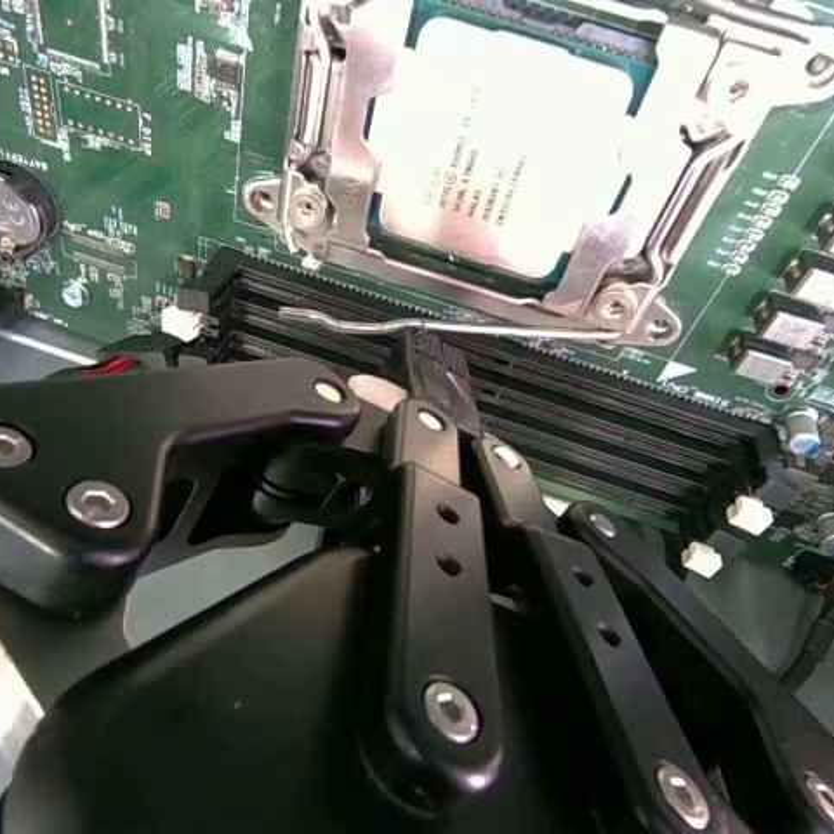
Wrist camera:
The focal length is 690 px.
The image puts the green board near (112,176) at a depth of 164 mm.
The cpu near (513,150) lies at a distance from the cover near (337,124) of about 34 mm.
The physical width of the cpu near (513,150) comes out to 47 mm.
